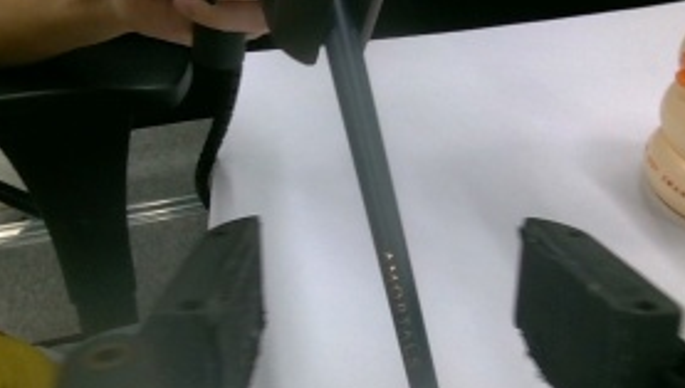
Please give distance of the spot at [673, 238] from the spot at [132, 8]. (in cm) Round it. Answer in a sentence.
=> The spot at [673, 238] and the spot at [132, 8] are 31 centimetres apart.
Work out how far the spot at [129, 28] is from the camera's viewpoint. (in cm) Round it. Answer in a sentence.
=> From the lens, the spot at [129, 28] is about 29 centimetres away.
Next: depth of the spot at [13, 18] minus depth of the spot at [241, 278]. (in cm) Round it. Answer in a sentence.
=> Seen from the camera, the spot at [13, 18] lies further off than the spot at [241, 278] by about 24 centimetres.
Which lies at the greater depth: the spot at [134, 236] or the spot at [307, 349]? Answer in a sentence.
=> Measured from the camera, the farther of the spot at [134, 236] and the spot at [307, 349] is the spot at [134, 236].
What is the depth value of the spot at [132, 8], in cm? Round it. Answer in a sentence.
=> The image puts the spot at [132, 8] at a depth of 27 centimetres.
how far away is the spot at [673, 238] from the camera in this shot
(in cm) Round it. Answer in a sentence.
=> The z-distance from the camera to the spot at [673, 238] is 29 centimetres.
